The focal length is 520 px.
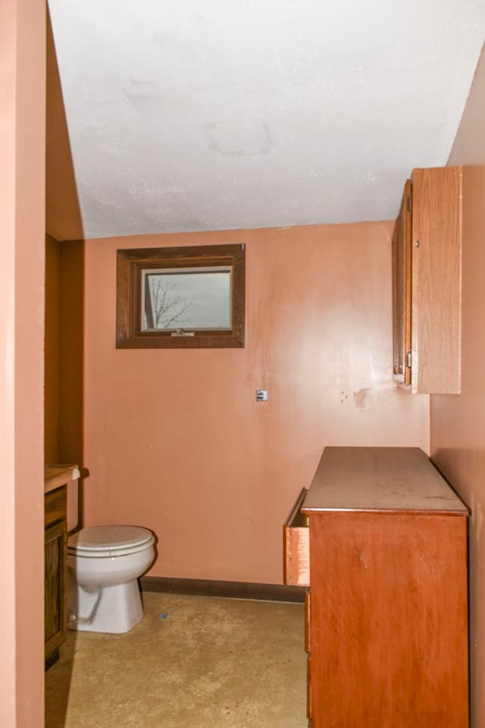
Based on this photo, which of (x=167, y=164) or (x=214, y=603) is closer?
(x=167, y=164)

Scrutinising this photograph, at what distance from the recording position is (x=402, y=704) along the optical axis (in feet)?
4.96

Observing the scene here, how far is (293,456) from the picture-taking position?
2.98 meters

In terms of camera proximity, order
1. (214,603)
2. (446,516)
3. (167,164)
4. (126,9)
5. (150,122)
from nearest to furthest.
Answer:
(126,9) < (446,516) < (150,122) < (167,164) < (214,603)

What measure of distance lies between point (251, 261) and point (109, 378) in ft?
3.68

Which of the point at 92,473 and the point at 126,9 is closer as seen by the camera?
the point at 126,9

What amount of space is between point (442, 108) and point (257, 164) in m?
0.75

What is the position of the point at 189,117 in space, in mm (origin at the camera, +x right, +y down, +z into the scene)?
(-181, -846, 1798)

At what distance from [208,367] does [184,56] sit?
1.84 m

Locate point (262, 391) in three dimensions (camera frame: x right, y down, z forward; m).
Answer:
(0.12, 0.16, 3.02)

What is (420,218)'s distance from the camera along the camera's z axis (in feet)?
5.98

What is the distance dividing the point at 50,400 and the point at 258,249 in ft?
5.08

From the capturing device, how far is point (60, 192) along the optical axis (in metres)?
2.52

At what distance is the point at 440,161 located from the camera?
6.93 ft

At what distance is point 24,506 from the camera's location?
3.63 feet

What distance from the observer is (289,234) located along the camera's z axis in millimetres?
3010

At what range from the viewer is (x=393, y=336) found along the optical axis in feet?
9.10

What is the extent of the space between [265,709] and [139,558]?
919 millimetres

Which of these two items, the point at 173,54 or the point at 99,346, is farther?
the point at 99,346

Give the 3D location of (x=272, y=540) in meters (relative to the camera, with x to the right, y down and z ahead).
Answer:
(0.17, 1.00, 2.98)

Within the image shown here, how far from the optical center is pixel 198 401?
310cm

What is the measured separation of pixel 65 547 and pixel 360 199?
7.11ft

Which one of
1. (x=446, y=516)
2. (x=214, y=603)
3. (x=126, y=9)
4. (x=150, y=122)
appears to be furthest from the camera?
(x=214, y=603)
